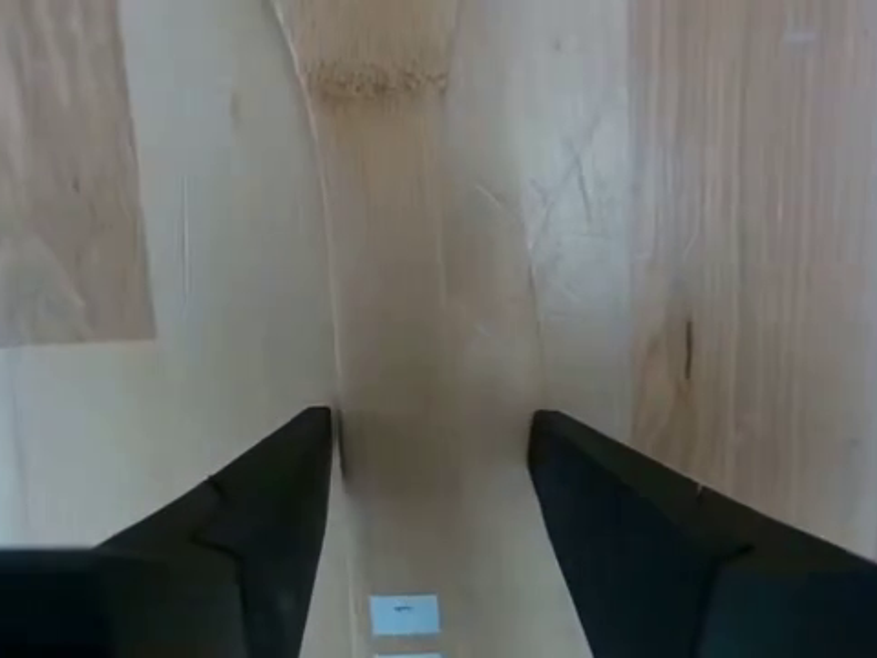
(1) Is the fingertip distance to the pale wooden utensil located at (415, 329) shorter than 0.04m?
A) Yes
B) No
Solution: A
